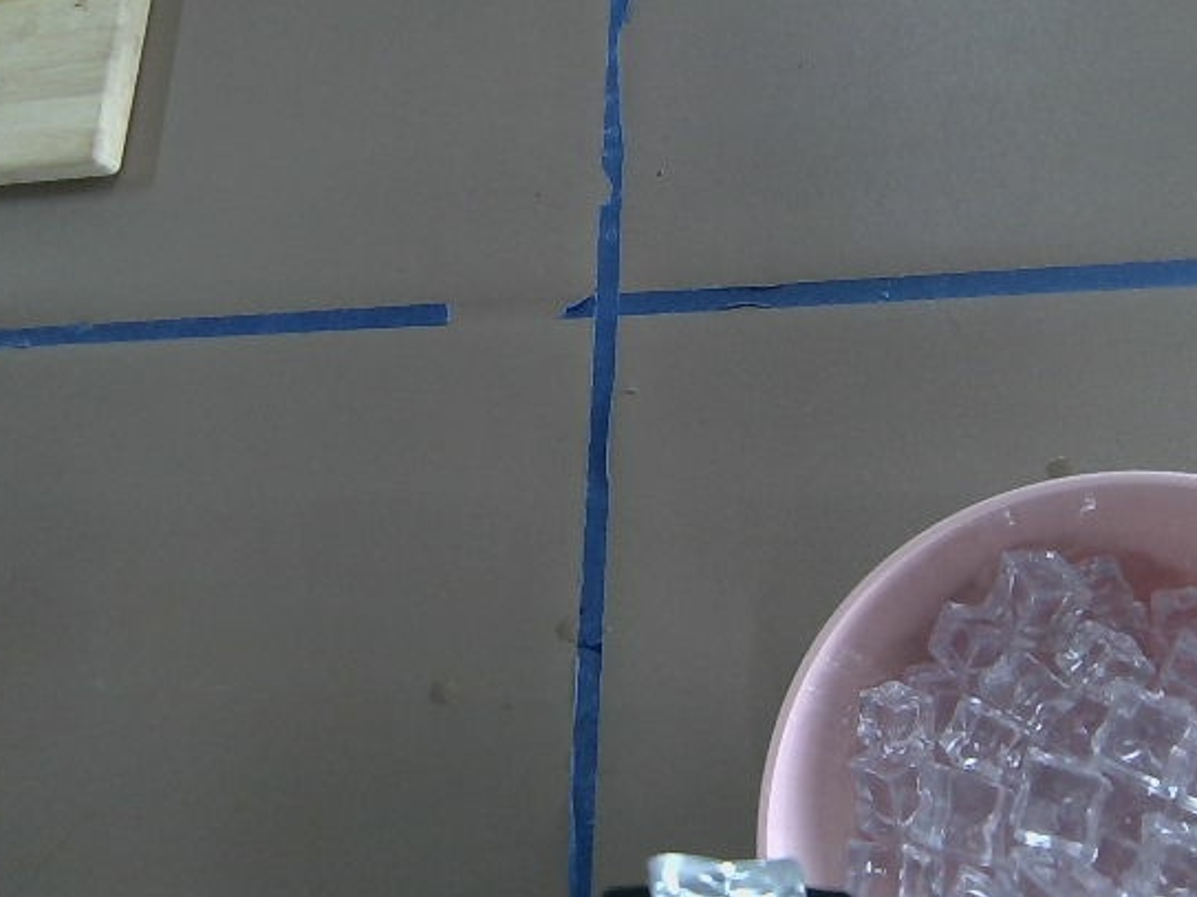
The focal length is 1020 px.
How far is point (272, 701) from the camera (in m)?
0.428
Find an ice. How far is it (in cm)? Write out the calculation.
Pixel: (1059, 801)
Edges: (1049, 848), (1071, 758)
Apparent span = sqrt((1071 - 1049)^2 + (848 - 758)^2) = 93 px
Physical span ≈ 2.7 cm
Distance = focal length * physical span / apparent span = 1020 * 2.7 / 93 = 29.6 cm
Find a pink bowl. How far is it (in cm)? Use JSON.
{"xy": [1180, 530], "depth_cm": 29.5}
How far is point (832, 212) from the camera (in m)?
0.415
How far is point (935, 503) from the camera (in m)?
0.380
